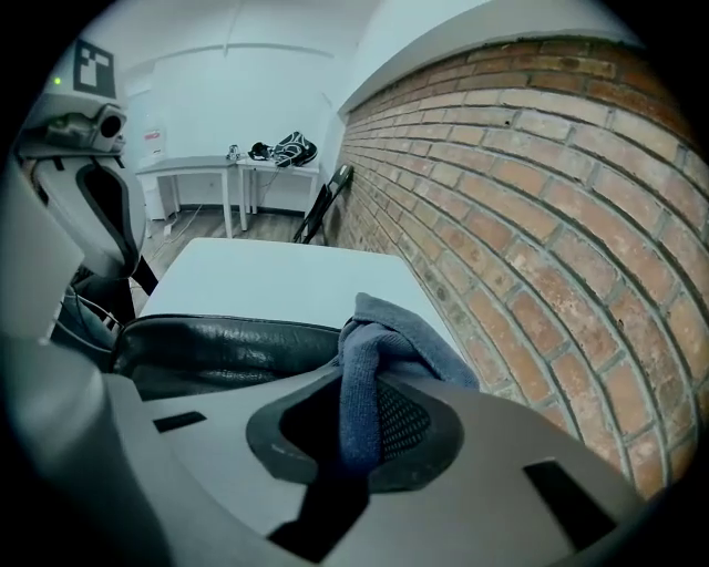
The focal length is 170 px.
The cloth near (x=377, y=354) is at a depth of 9.6 cm.
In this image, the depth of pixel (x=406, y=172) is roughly 51.7 cm.
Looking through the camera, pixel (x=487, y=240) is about 26.8 cm away.
